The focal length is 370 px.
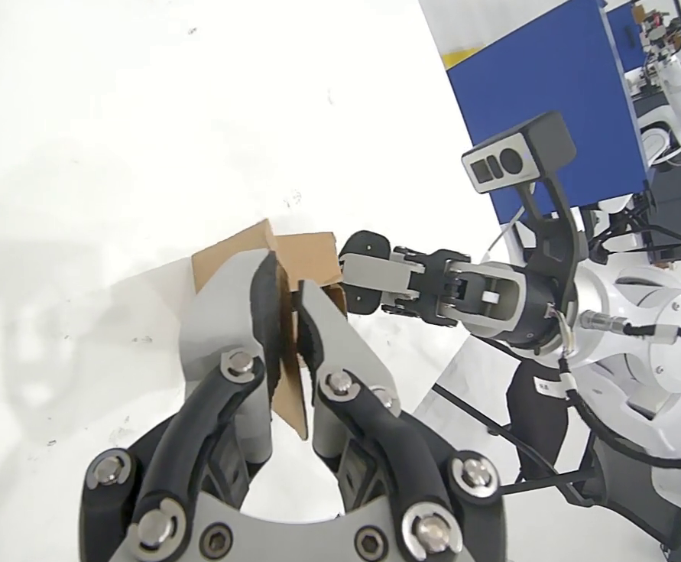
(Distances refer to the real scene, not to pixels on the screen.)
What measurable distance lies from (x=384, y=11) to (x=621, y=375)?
20.13 inches

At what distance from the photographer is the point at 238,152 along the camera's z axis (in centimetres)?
31.6

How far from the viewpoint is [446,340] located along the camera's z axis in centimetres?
51.0

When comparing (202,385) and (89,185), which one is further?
(89,185)

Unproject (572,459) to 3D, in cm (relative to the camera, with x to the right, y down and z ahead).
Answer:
(150.0, 115.7, 247.7)

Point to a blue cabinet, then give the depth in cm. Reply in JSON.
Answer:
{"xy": [549, 97], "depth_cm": 126.4}

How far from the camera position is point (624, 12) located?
2398 millimetres

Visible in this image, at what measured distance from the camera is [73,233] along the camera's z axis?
0.707 feet

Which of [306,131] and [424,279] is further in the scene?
[306,131]

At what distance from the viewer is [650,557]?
4.659 m

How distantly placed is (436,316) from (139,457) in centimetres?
20.4

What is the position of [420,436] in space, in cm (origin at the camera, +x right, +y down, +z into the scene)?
(1.6, 3.2, 7.7)

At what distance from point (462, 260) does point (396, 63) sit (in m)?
0.385

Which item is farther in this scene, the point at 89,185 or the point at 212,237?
the point at 212,237

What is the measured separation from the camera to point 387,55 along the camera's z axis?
497mm

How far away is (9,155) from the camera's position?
0.637 ft

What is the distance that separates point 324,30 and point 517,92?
1151mm

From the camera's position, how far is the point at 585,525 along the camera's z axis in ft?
9.839

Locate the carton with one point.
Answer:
(304, 258)
